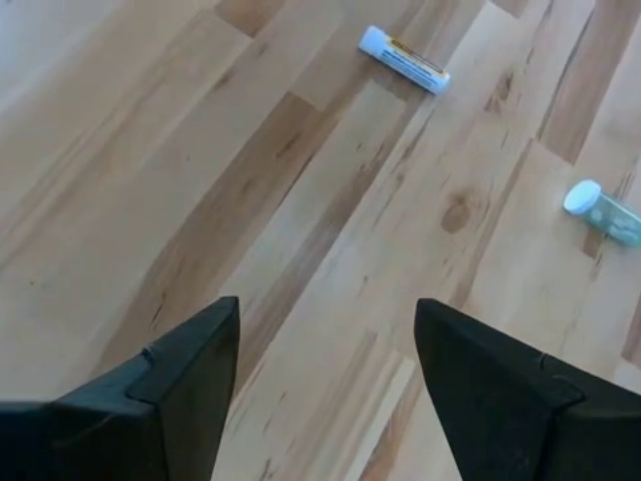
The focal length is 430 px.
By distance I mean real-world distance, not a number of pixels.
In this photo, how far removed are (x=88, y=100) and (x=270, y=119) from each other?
0.398 ft

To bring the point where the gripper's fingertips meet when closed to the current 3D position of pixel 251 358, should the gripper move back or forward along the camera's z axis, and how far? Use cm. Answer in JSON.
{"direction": "forward", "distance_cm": 15.2}

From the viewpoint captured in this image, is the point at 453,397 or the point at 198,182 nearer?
the point at 453,397

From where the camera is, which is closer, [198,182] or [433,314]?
[433,314]

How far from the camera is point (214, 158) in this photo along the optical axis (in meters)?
0.289

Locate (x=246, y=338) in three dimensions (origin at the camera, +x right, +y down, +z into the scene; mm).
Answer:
(-46, 60, 264)

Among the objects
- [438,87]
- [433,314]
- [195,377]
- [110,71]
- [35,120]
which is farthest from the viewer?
[438,87]

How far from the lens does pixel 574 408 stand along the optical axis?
0.059 metres

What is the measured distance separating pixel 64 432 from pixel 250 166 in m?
0.267

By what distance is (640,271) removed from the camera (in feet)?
1.144

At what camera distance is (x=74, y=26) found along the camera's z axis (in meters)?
0.288

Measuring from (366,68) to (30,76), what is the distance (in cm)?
23.7

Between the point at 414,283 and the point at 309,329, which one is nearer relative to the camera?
the point at 309,329

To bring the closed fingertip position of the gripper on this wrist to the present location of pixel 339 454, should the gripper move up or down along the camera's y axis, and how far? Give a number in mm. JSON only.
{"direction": "down", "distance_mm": 109}

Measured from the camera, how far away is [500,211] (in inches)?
13.08

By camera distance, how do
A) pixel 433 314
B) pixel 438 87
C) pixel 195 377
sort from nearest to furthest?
pixel 195 377, pixel 433 314, pixel 438 87

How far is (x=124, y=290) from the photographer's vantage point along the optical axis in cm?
25.3

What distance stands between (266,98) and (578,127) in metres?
0.264

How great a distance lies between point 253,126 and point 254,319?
0.440 feet

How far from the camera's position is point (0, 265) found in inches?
9.43

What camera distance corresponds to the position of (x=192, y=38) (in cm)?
30.9

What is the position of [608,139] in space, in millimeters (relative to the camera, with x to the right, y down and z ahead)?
(244, -86, 379)

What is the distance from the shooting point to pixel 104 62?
28.7 cm

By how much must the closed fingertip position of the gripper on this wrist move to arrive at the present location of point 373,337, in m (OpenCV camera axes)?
(0.030, 0.043, 0.174)

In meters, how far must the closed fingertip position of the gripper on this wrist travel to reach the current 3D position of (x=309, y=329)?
0.169

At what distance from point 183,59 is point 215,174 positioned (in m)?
0.090

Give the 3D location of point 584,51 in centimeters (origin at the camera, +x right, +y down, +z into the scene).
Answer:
(23.7, -17.0, 40.1)
